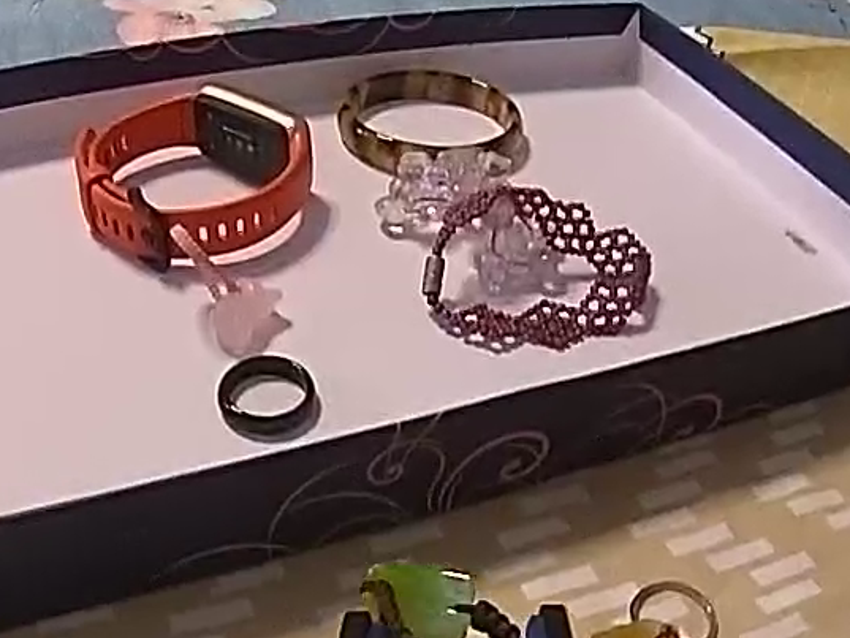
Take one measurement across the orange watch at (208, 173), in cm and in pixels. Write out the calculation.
Real span ~ 6.7 cm
Endpoints: (86, 214), (311, 139)
Span in pixels = sqrt((311 - 86)**2 + (214 - 139)**2) = 237 px
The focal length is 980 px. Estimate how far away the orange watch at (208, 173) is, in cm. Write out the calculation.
Depth = focal length * real span / span in pixels = 980 * 6.7 / 237 = 27.7 cm
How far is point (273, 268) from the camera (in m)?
0.261
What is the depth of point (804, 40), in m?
0.423
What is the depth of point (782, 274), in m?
0.287
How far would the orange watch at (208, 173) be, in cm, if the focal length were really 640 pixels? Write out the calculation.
Depth = focal length * real span / span in pixels = 640 * 6.7 / 237 = 18.1 cm
